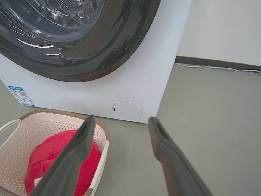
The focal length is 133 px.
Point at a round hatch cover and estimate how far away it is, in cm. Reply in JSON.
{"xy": [126, 111], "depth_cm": 54.0}
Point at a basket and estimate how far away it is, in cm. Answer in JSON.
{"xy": [16, 152], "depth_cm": 40.4}
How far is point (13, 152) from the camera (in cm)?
39.6
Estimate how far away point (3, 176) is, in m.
0.351
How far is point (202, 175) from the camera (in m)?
0.467
